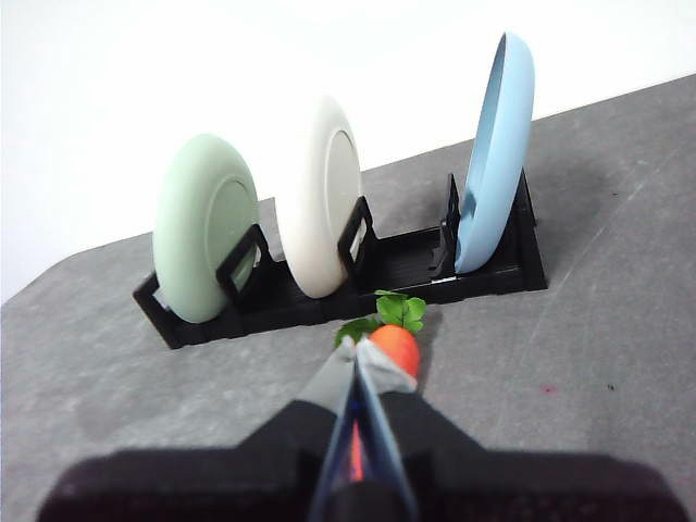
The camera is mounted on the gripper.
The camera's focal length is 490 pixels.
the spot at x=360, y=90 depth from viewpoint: 75.1 centimeters
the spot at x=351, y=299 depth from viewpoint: 46.3 centimeters
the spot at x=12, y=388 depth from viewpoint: 60.4 centimeters
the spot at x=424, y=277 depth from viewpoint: 47.0 centimeters
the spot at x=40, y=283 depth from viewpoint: 94.0 centimeters
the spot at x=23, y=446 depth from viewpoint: 48.7 centimeters
